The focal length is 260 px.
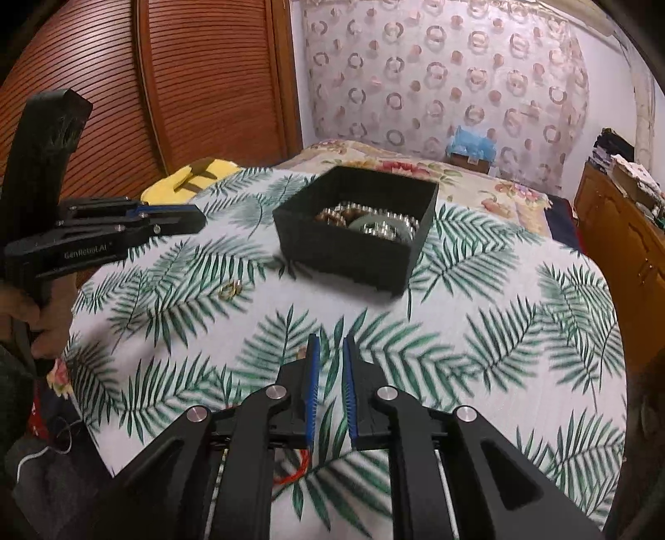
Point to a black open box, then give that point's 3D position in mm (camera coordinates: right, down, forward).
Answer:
[353, 254], at (18, -22, 208)

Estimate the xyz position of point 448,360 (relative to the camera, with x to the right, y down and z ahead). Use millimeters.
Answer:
(86, 59, 168)

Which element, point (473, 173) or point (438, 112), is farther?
point (438, 112)

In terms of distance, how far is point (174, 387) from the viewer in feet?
0.536

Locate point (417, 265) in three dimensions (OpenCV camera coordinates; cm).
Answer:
(8.5, -1.5, 24.2)

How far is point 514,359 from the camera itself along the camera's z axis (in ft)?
0.519

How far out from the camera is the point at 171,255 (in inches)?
11.36

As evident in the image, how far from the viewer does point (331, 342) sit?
19.0 cm

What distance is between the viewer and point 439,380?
0.519ft

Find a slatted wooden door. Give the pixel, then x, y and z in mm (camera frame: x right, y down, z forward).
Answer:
(187, 83), at (-545, -746, 635)

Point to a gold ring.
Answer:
(231, 290)

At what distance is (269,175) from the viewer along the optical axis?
0.439 m

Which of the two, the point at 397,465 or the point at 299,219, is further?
the point at 299,219

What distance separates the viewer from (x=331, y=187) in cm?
29.7

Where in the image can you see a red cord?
(299, 472)

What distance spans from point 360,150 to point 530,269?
4.195 ft

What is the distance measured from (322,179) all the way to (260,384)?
0.223 metres

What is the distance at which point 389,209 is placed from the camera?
0.975 feet

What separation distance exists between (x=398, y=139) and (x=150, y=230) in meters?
2.150

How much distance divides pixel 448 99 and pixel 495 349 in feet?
6.666

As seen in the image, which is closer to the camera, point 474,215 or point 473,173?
point 474,215

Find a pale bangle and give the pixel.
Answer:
(370,222)
